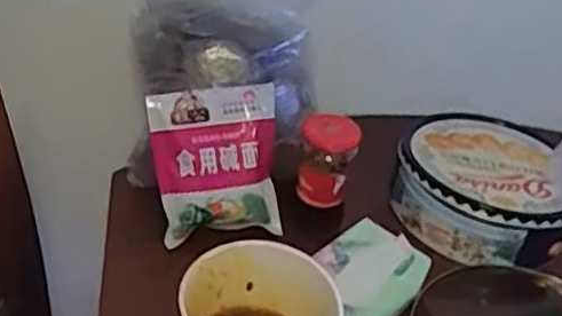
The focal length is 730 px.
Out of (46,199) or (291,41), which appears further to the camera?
(291,41)

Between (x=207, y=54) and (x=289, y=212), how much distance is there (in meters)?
0.22

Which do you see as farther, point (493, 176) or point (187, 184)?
point (493, 176)

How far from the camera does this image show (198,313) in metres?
0.72

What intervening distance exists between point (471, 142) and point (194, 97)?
37.2 cm

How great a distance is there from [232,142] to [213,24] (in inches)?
5.38

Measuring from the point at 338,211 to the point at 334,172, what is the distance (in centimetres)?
8.1

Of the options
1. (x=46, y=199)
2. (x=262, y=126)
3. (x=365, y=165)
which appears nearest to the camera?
(x=46, y=199)

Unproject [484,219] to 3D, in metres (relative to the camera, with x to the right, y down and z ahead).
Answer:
(0.224, 0.067, 0.831)

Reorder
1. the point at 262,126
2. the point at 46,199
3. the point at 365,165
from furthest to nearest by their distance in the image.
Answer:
the point at 365,165
the point at 262,126
the point at 46,199

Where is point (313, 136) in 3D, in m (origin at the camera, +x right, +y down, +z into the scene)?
(0.036, -0.024, 0.831)

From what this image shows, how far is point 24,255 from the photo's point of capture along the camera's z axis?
2.644 ft

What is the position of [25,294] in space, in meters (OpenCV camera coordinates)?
(-0.299, 0.161, 0.841)

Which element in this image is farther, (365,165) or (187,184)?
(365,165)

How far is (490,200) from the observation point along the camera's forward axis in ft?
2.77

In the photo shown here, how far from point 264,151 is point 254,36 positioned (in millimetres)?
137

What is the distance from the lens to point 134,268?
33.22 inches

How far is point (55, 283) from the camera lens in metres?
0.85

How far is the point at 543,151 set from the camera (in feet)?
3.08

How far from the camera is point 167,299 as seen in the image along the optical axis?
86.1 centimetres

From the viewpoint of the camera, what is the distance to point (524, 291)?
85.4 centimetres

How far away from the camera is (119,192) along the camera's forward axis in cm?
85.5

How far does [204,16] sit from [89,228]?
27.3cm
